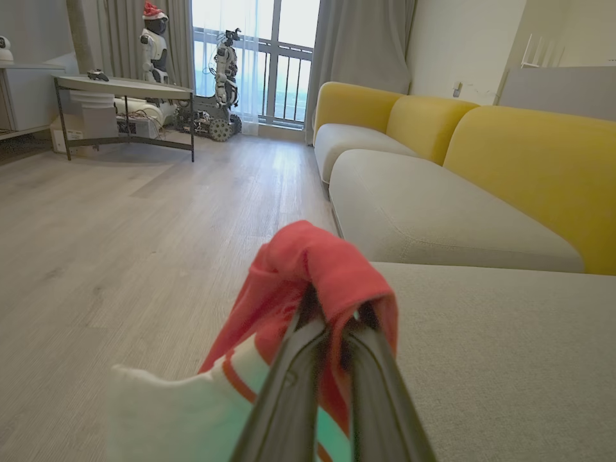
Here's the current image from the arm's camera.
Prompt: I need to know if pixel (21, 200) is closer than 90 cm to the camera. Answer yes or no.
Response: no

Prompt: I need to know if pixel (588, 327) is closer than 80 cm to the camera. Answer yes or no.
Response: yes

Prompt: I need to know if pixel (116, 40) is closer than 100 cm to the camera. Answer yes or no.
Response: no

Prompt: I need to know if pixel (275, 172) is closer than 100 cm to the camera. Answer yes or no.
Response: no

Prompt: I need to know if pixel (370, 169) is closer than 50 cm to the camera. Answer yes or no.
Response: no

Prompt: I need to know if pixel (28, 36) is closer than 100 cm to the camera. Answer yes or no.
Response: no

